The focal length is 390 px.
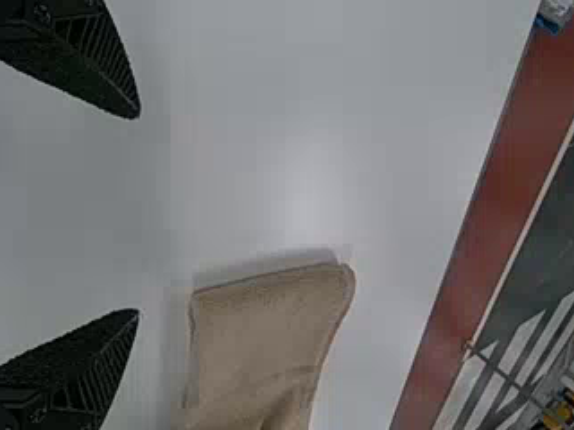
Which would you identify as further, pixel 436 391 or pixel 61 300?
pixel 436 391

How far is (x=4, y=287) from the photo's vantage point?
247 millimetres

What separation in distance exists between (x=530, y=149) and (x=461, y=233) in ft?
2.133

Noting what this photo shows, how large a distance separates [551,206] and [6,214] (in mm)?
3455

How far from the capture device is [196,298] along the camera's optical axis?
12.85 inches

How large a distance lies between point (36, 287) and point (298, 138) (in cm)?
21.5

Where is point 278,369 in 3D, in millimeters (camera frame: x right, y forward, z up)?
(-9, 428, -171)

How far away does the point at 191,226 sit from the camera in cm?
30.1

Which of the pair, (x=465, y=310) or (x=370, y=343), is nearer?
(x=370, y=343)

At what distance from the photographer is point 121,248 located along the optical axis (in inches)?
10.97

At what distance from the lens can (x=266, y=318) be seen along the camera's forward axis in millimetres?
368

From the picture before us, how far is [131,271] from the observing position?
292mm

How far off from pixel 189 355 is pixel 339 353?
0.230m

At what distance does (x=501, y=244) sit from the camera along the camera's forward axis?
2742mm

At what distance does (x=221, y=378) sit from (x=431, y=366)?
3208 mm

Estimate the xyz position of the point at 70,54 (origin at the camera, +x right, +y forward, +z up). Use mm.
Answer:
(-74, 133, 55)

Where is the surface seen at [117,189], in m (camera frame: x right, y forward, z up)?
(-0.111, 0.256, 0.017)

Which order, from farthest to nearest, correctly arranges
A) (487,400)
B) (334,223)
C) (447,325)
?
(487,400)
(447,325)
(334,223)

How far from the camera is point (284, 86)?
0.939 ft

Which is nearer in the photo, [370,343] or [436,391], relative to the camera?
[370,343]

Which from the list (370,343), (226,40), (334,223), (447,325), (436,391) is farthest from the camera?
(436,391)

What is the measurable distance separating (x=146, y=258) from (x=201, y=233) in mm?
45

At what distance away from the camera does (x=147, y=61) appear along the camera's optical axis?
229 mm
